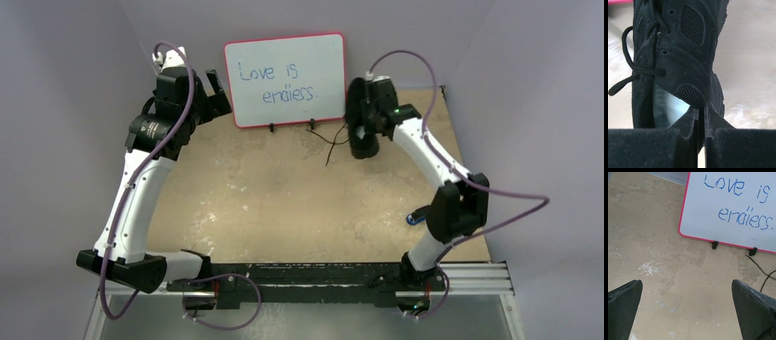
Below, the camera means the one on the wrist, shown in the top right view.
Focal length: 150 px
Quick one: depth of pixel (x=641, y=123)? -> 5.6 inches.
Which has the lower depth value, the pale inner sole at (x=664, y=105) or pixel (x=735, y=52)? -> The pale inner sole at (x=664, y=105).
I'd like the distance from the camera to the shoe at (x=692, y=52). -> 5.1 inches.
Find the depth of pixel (x=645, y=21). -> 5.6 inches.
Which is closer: pixel (x=663, y=17), pixel (x=631, y=22)? -> Pixel (x=663, y=17).
